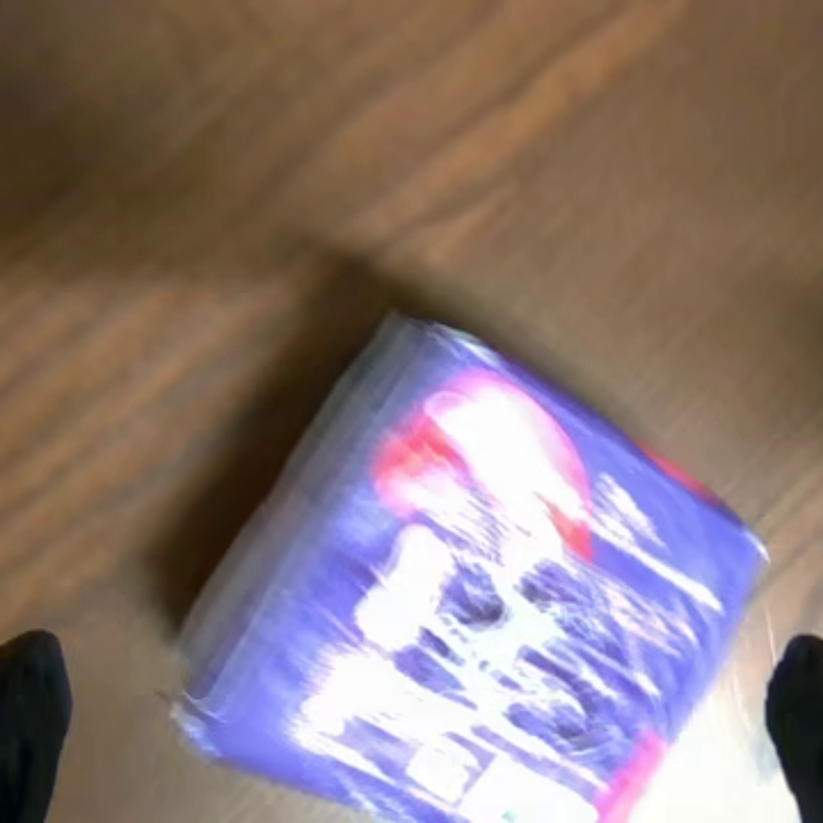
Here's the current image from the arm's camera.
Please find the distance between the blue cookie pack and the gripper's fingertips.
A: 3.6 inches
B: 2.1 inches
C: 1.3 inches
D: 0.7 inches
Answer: A
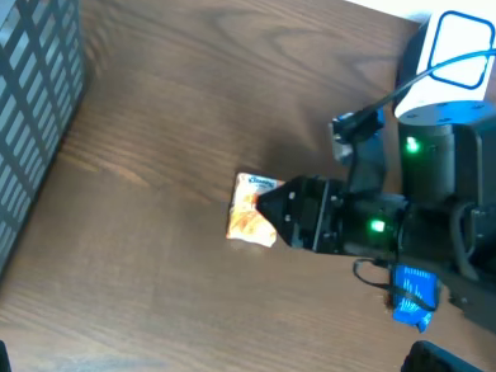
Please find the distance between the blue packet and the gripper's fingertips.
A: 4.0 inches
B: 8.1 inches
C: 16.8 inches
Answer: C
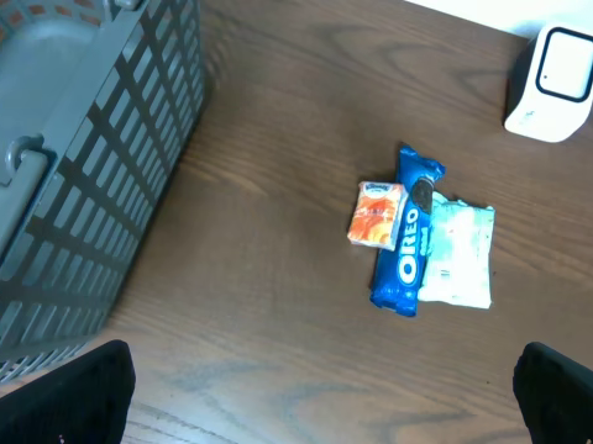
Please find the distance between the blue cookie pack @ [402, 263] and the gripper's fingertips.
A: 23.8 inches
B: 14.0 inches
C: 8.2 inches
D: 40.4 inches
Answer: B
